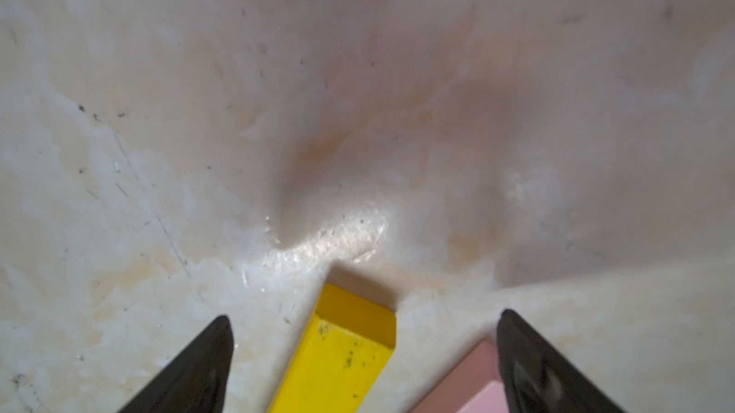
left or right of the gripper, the loose pink bar at (464, 395)?
a: left
b: right
b
On the wrist camera, does the arm need to shift up or down to be pointed dead at the loose yellow bar at (335, 372)?
a: up
b: down
b
teleop check: sideways distance from claw to the loose yellow bar at (335, 372)?
left: 0.8cm
